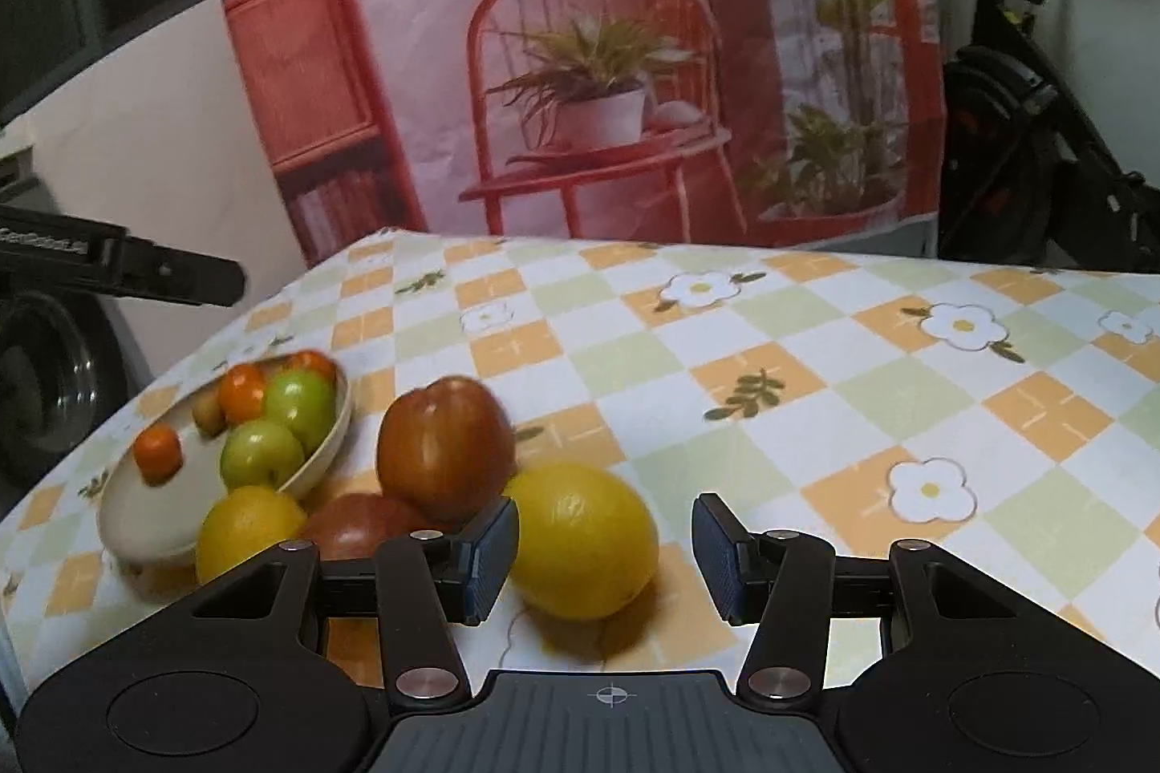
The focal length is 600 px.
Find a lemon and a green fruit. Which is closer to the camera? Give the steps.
Lemon: pixel (590, 540), depth ≈ 18.3 cm
Green fruit: pixel (260, 452), depth ≈ 26.4 cm
Depths: 18.3 < 26.4
Answer: lemon
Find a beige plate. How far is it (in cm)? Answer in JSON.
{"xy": [143, 525], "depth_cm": 27.9}
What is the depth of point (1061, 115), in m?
0.808
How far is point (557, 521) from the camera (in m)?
0.188
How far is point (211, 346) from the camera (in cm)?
51.0
